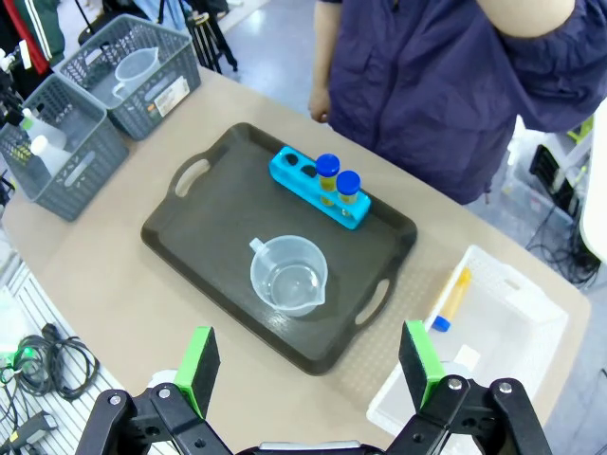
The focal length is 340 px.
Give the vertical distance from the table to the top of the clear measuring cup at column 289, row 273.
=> 11.1 centimetres
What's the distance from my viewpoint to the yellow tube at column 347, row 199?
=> 50.1 centimetres
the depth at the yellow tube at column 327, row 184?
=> 51.0 centimetres
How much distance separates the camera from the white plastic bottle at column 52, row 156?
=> 53.7 centimetres
